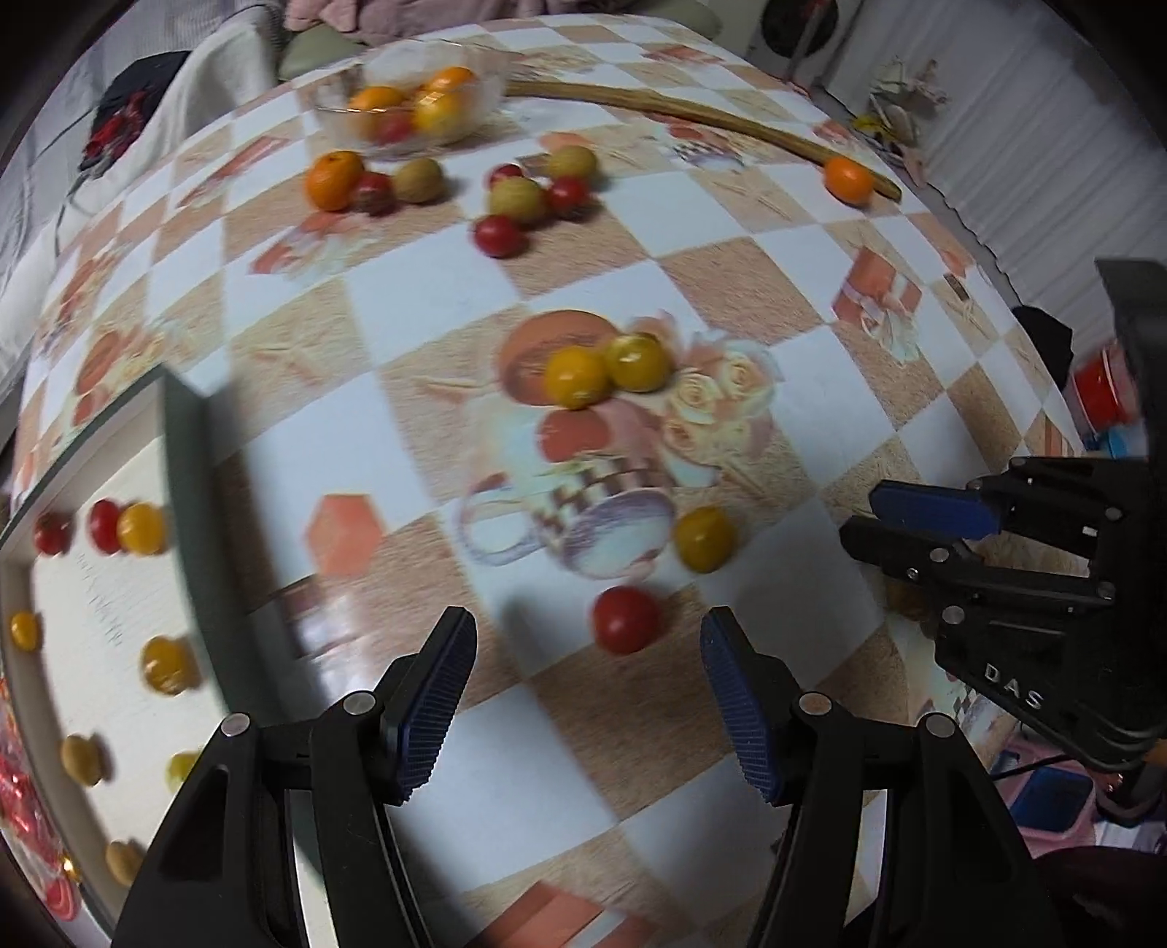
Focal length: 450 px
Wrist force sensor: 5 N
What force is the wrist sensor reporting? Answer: The wrist force sensor reads 5 N.
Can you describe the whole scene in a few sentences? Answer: A table with a checked, printed cloth has small red, yellow and greenish-brown round fruits scattered over it, along with some orange ones. A shallow tray holding more small fruits is on the left, and a clear bowl of fruit sits toward the back. Black gripper jaws with blue pads reach in from the bottom, and another black gripper is on the right.
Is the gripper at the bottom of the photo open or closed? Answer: The gripper is open.
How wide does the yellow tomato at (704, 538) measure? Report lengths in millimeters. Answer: My estimate is 21 millimeters.
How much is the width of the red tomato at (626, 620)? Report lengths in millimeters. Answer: Around 22 millimeters, I'd say.
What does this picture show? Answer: It shows black robotic grippers over a table with a checked cloth, where small colourful fruits lie loose, in a tray and in a clear bowl.
